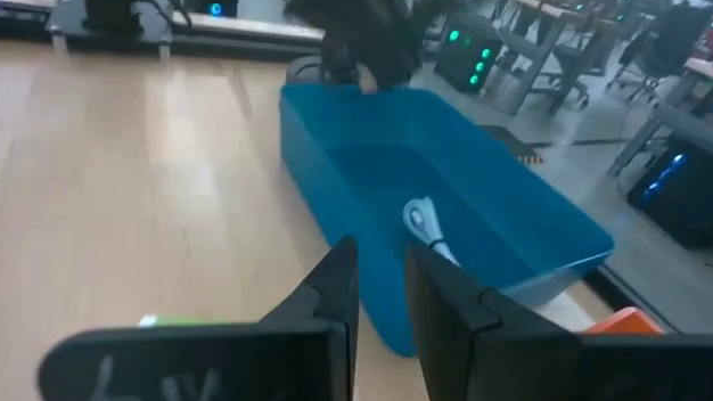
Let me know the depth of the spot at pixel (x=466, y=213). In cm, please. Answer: 37.0 cm
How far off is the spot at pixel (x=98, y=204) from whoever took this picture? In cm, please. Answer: 26.8 cm
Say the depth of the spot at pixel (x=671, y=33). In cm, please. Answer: 294.8 cm
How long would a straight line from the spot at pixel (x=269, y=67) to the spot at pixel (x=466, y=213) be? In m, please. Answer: 0.350 m
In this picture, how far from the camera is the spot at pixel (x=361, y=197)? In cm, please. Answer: 35.1 cm
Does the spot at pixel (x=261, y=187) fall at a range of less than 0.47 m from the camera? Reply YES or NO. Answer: YES
